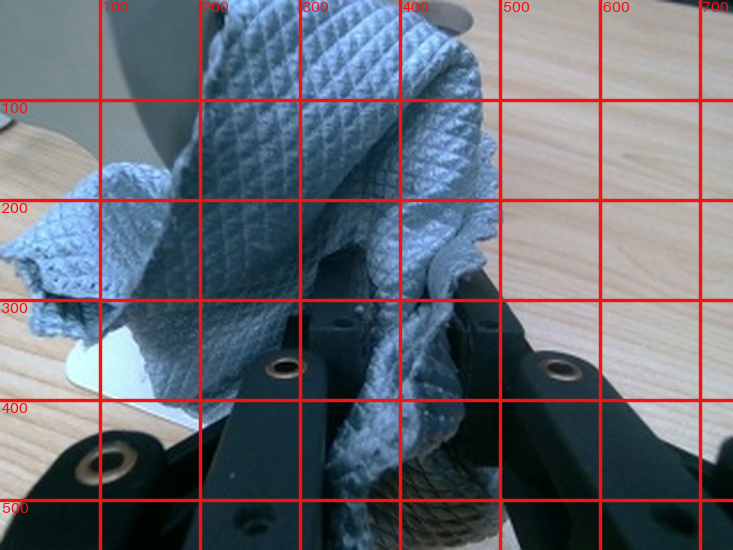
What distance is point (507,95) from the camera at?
0.276 m
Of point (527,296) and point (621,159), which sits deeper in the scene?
Point (621,159)
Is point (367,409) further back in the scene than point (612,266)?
No
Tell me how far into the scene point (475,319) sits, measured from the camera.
0.082 m
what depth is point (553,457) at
0.061 m
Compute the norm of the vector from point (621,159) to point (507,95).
0.070 m
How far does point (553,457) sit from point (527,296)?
0.143 m
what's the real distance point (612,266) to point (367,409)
0.166 m
